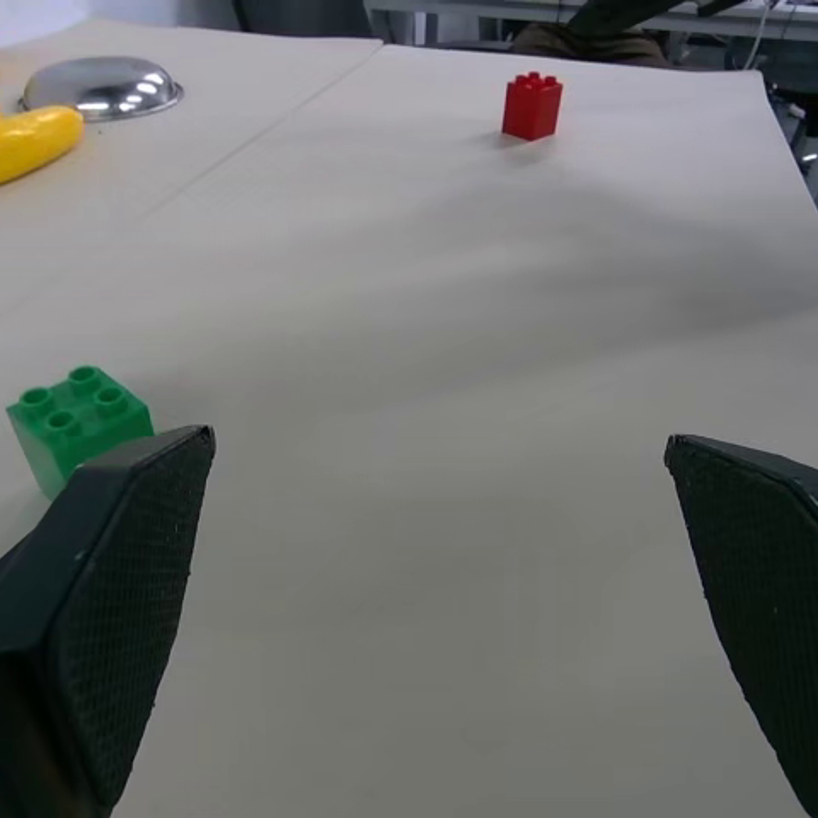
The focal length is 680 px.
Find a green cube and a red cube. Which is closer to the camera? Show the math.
Green cube: pixel (79, 418), depth ≈ 21.0 cm
Red cube: pixel (534, 97), depth ≈ 51.3 cm
Depths: 21.0 < 51.3
Closer to the camera: green cube
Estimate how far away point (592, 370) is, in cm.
29.0
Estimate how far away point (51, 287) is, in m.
0.35
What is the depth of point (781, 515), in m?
0.07
